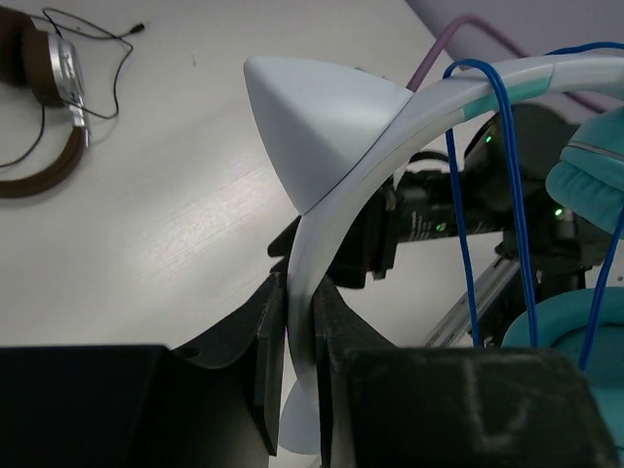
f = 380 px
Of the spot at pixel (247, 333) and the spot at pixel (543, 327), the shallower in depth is the spot at pixel (247, 333).
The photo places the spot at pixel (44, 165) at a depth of 42.6 cm.
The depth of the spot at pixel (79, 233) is 41.9 cm.
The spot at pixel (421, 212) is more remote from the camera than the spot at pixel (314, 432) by 11.5 cm.
